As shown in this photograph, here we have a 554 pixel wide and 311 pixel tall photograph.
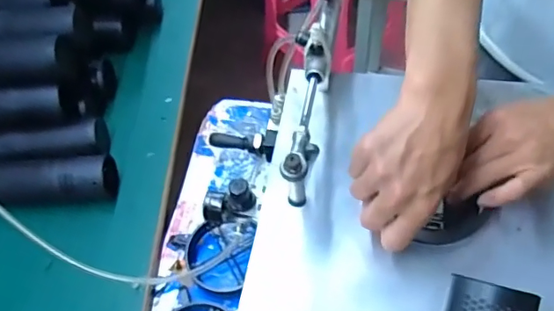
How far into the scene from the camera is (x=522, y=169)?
0.402m

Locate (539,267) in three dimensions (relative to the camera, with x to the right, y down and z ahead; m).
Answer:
(0.216, 0.092, 0.409)

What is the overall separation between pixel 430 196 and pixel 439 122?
55mm

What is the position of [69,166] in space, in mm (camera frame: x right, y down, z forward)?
(-265, 15, 650)

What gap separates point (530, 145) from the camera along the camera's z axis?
0.397m

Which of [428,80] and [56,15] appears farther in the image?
[56,15]

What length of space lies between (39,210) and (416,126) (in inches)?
18.10

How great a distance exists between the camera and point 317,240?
44.2 cm

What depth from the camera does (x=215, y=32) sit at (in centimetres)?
227.5

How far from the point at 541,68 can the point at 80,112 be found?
1.981 feet

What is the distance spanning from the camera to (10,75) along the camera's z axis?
2.241ft

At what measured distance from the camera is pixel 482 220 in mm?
428

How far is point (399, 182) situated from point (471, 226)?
0.103 metres

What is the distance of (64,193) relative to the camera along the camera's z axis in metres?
0.626

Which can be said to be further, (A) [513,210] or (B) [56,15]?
(B) [56,15]

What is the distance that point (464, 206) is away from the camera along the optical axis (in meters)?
0.433

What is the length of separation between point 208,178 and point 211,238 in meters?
0.105

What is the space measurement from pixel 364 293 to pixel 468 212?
0.371ft

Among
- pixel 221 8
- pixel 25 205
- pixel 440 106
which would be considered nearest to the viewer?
pixel 440 106

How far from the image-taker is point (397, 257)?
0.425 meters

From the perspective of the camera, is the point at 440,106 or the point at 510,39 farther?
the point at 510,39

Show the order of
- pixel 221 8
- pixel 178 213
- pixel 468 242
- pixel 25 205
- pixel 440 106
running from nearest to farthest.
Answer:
pixel 440 106, pixel 468 242, pixel 25 205, pixel 178 213, pixel 221 8

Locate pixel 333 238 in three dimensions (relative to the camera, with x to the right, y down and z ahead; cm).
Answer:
(5.0, 7.3, 43.8)
